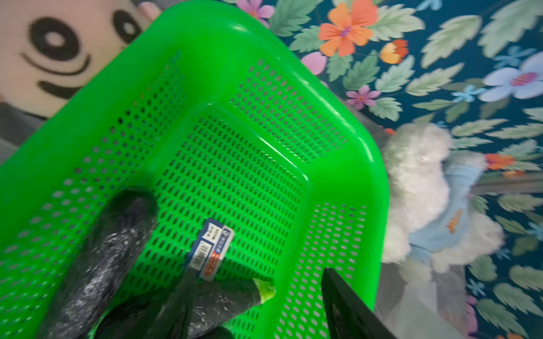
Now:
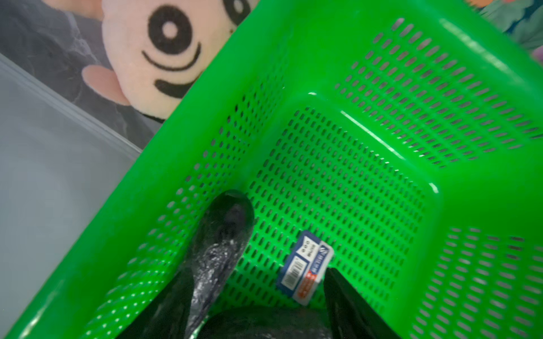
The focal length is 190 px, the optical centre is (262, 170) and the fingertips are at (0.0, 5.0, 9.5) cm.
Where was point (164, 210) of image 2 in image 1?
[51, 199]
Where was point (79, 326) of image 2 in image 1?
out of view
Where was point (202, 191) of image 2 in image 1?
[98, 186]
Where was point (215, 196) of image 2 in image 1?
[116, 192]
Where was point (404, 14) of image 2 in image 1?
[264, 56]
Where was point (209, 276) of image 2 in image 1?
[108, 265]
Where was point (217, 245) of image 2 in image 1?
[116, 235]
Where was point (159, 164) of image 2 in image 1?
[43, 154]
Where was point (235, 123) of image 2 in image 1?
[129, 124]
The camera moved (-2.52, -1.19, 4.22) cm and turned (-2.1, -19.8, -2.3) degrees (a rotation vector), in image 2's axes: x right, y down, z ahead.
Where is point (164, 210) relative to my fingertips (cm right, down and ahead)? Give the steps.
Same point in image 1: (51, 199)
Lens distortion: small
Without the rotation = (51, 199) rotated by (2.1, 19.8, 2.3) degrees = (160, 180)
Disparity in y = 180 - 210 = -30 px
Pixels from centre = 180 - 170 = 10 px
Depth = (focal length × move down - pixels from centre × move ahead) / disparity = (190 × (-1.19) - 10 × 4.22) / (-30) = (-226.1 - 42.2) / (-30) = -268.3 / (-30) = 8.9 cm
Right of the camera = (x - centre x) × depth / focal length = (164 - 262) × 8.9 / 190 = -4.6 cm
Down from the camera = (y - centre y) × depth / focal length = (210 - 170) × 8.9 / 190 = 1.9 cm
From the fingertips = (right, down, depth) - fingertips = (-4.6, 1.9, 8.9) - (0.0, 5.0, 9.5) = (-4.6, -3.1, -0.6) cm
Is that point where the fingertips would close? no
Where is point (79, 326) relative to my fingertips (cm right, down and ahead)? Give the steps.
Same point in image 1: out of view, so can't triangulate
Depth by eye ≈ 8.0 cm
Right of the camera ≈ -7.7 cm
Down from the camera ≈ 6.2 cm
From the fingertips = (right, down, depth) - fingertips = (-7.7, 6.2, 8.0) - (0.0, 5.0, 9.5) = (-7.7, 1.2, -1.5) cm
Is that point where the fingertips would close? no
